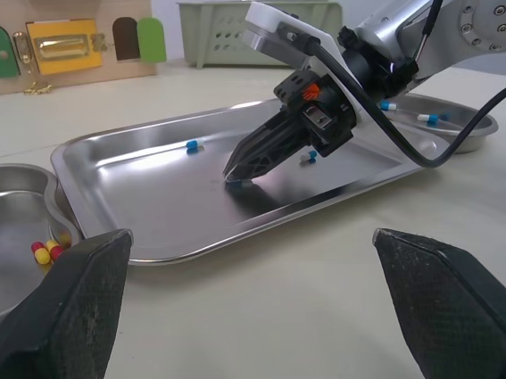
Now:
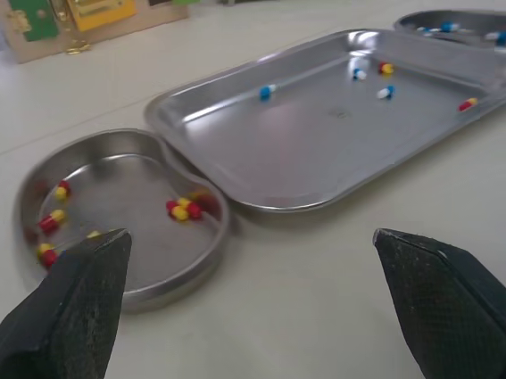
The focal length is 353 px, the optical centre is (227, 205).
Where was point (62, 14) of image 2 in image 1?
[25, 57]
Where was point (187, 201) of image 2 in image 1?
[54, 245]
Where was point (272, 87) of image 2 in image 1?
[201, 141]
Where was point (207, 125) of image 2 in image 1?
[122, 171]
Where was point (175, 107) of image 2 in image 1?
[89, 150]
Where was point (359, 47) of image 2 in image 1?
hidden
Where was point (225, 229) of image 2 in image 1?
hidden
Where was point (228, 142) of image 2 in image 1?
[134, 189]
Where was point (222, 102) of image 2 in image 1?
[145, 150]
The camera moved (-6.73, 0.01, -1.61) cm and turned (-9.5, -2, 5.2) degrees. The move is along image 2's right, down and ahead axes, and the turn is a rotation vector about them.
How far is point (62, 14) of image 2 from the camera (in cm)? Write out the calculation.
Match in image 1: (25, 57)
Lens distortion: small
Corrected for the turn = (25, 57) rotated by (9.5, 2, -5.2) degrees = (9, 7)
Shift in x = 9 − 62 = -53 px
Pixels from centre = 9 − 227 = -218 px
Depth = (focal length × move right − pixels from centre × move ahead) / shift = (353 × (-6.73) − (-218) × (-1.61)) / (-53) = (-2375.69 − 350.98) / (-53) = -2726.67 / (-53) = 51.4 cm
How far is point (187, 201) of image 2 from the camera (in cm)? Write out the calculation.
Match in image 1: (54, 245)
Lens distortion: small
Corrected for the turn = (54, 245) rotated by (9.5, 2, -5.2) degrees = (72, 201)
Shift in x = 72 − 187 = -115 px
Pixels from centre = 72 − 227 = -155 px
Depth = (focal length × move right − pixels from centre × move ahead) / shift = (353 × (-6.73) − (-155) × (-1.61)) / (-115) = (-2375.69 − 249.55) / (-115) = -2625.24 / (-115) = 22.8 cm
